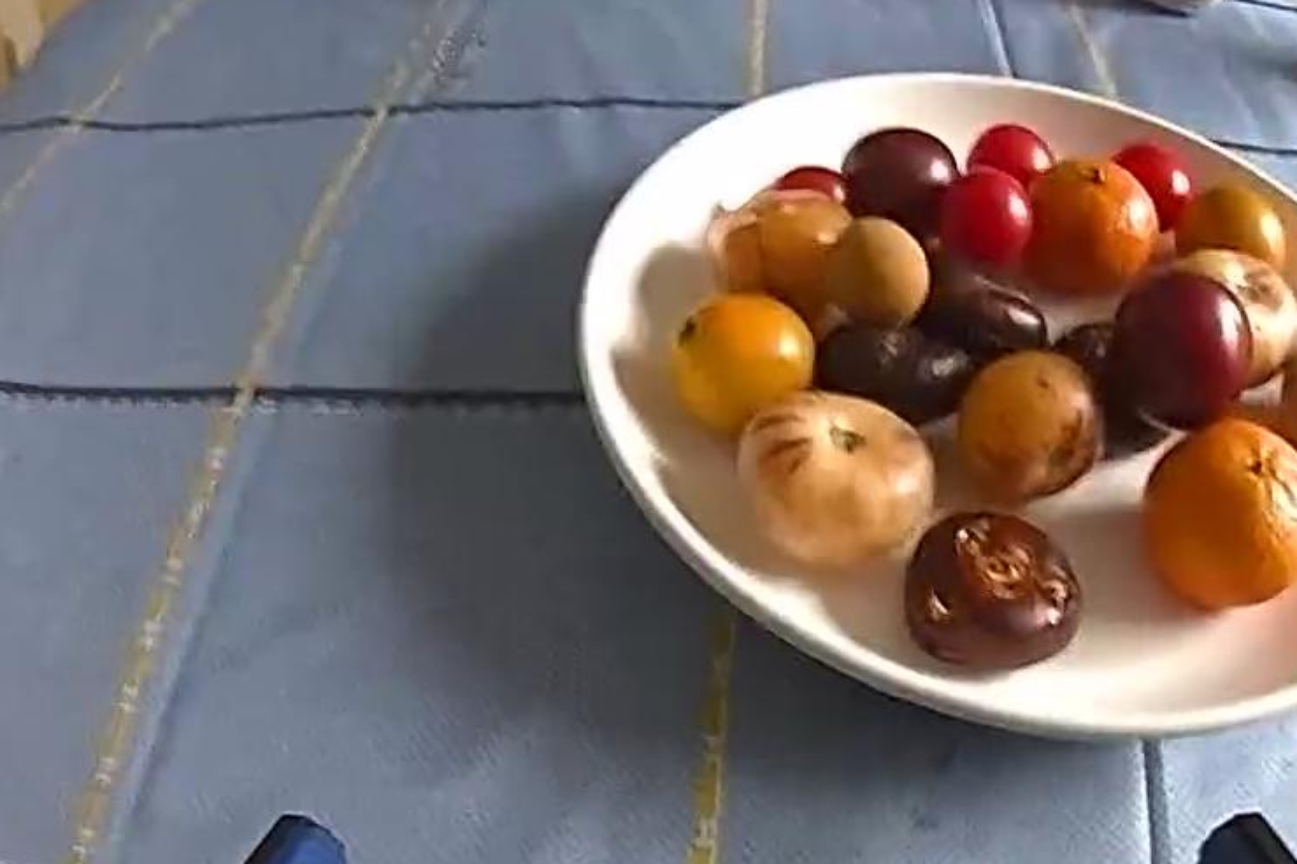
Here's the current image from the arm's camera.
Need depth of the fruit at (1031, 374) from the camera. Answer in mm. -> Approximately 255 millimeters
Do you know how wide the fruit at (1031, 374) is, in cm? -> Approximately 4 centimeters
